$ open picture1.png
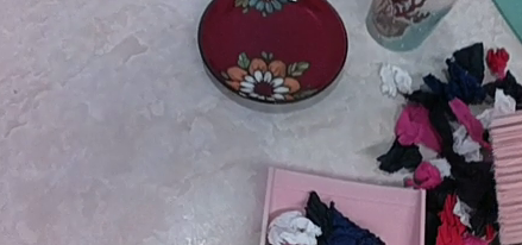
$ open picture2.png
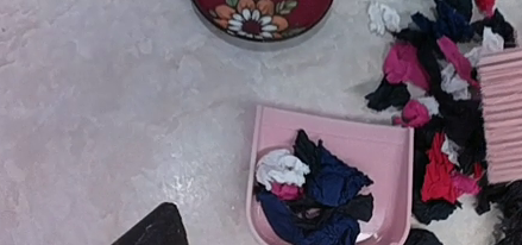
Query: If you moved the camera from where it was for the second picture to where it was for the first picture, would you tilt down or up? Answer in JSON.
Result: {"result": "up"}
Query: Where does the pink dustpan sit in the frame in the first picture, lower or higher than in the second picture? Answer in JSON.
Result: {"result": "lower"}
